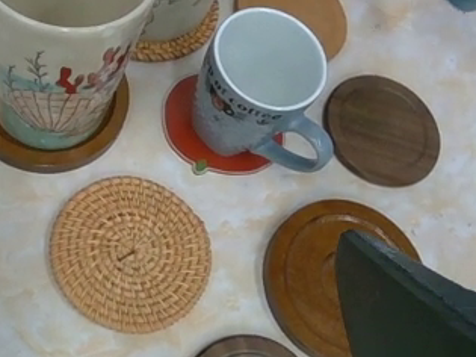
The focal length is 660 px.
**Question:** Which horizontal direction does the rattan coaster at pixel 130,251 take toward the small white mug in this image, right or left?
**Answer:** right

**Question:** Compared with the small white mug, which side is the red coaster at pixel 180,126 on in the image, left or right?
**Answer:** left

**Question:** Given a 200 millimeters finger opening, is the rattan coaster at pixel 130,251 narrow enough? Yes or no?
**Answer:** yes

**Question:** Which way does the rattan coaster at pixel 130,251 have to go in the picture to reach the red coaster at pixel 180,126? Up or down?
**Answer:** up

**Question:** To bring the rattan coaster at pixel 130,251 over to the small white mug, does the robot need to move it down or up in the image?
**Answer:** up

